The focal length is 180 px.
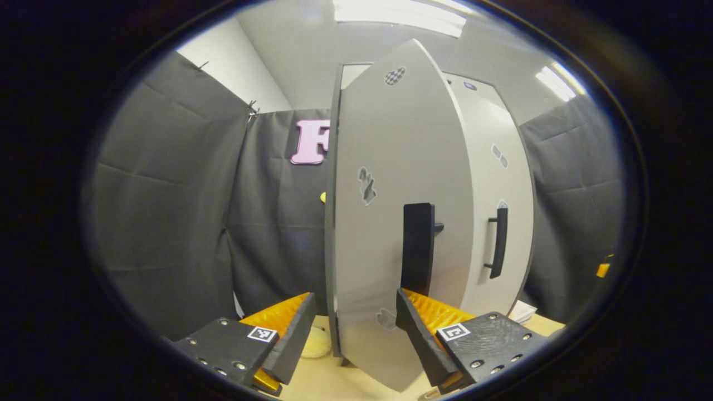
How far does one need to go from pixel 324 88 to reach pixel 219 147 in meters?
2.129

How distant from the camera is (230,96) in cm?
70.2

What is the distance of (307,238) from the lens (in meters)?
0.803

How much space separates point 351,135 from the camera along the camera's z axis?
321 mm

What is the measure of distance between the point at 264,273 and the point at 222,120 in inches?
38.37

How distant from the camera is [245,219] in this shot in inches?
30.50

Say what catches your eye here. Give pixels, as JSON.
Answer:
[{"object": "cabinet", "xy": [496, 111]}, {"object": "wooden table", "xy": [334, 381]}]

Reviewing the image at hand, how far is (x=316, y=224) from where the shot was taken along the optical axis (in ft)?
2.696

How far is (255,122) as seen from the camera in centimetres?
92.0

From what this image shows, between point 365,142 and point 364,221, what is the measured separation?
0.480 feet

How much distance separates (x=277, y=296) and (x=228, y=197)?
64.1cm

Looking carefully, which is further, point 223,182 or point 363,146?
point 223,182

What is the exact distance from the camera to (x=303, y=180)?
874 mm

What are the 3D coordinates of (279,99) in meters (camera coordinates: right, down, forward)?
(-1.071, -1.670, 1.956)

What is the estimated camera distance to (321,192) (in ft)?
2.837

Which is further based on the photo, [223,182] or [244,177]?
[244,177]

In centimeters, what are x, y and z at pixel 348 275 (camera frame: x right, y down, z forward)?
(-1.2, 14.8, 29.5)

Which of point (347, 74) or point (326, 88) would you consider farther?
point (326, 88)
